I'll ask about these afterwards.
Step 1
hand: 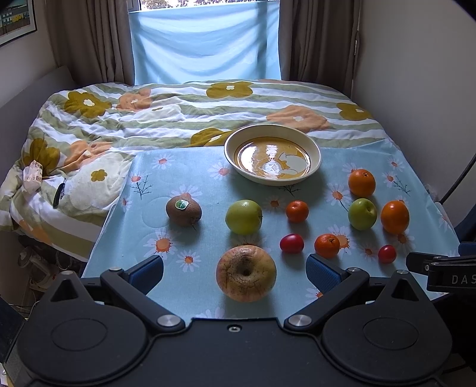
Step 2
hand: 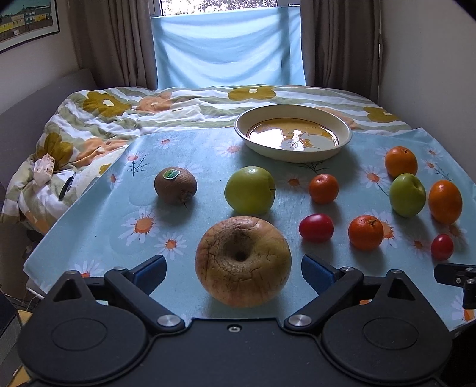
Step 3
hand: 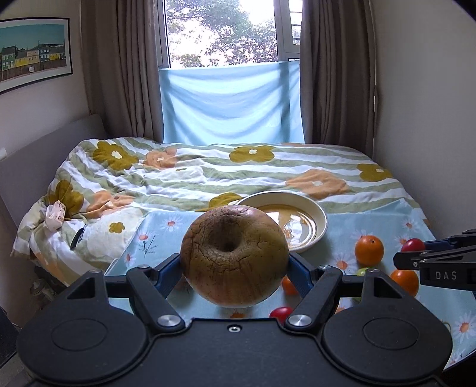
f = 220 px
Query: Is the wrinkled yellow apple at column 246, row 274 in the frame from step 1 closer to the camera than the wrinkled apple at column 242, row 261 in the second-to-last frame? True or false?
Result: false
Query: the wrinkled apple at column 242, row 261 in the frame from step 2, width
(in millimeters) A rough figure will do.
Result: 69 mm
